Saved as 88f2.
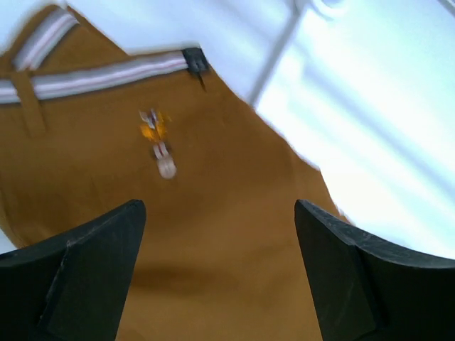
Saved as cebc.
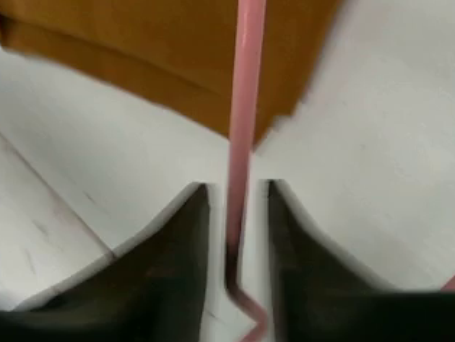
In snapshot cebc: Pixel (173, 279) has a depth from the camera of 86 mm.
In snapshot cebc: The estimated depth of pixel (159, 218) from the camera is 331 mm.
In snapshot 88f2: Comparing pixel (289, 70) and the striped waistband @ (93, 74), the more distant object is pixel (289, 70).
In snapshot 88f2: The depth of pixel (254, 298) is 299 mm.
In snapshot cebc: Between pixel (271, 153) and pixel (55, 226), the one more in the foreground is pixel (271, 153).
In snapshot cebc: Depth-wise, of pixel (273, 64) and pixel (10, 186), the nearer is pixel (273, 64).
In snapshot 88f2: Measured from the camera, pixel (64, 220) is 255 mm away.
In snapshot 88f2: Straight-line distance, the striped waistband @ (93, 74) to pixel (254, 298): 281 mm.
